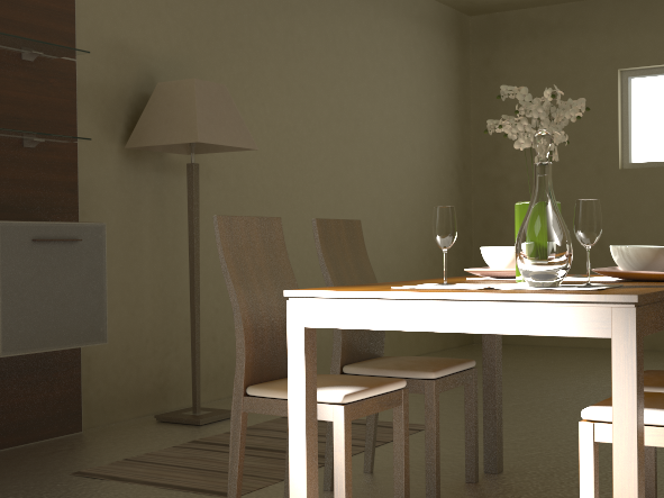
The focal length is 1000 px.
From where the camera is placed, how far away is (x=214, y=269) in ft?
19.6

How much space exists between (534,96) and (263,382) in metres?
6.10

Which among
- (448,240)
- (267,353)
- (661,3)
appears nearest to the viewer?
(448,240)

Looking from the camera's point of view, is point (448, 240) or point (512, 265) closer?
point (448, 240)

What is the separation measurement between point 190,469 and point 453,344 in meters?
4.87

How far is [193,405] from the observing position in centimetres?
534

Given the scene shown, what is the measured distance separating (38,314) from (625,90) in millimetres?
5751

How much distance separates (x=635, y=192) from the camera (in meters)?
8.27

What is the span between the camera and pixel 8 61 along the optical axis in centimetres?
468

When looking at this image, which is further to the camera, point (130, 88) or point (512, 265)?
point (130, 88)

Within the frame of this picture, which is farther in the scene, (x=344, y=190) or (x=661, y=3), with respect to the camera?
(x=661, y=3)

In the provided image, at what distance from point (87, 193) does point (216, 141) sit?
71cm

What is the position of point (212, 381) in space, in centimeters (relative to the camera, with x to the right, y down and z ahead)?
(-70, 79, 595)

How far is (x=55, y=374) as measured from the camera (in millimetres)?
4890

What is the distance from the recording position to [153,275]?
553 cm

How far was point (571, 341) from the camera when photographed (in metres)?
8.58

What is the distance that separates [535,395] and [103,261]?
273 cm

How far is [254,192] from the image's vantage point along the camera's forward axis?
6311 millimetres

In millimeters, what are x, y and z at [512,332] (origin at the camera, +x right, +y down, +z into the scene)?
(449, 206, 2451)

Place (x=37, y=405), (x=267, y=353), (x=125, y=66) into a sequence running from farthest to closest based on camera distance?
1. (x=125, y=66)
2. (x=37, y=405)
3. (x=267, y=353)

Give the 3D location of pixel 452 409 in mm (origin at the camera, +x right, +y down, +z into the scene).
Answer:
(666, 889, 5479)

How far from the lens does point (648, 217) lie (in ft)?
26.9

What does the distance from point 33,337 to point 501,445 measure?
2.04 m
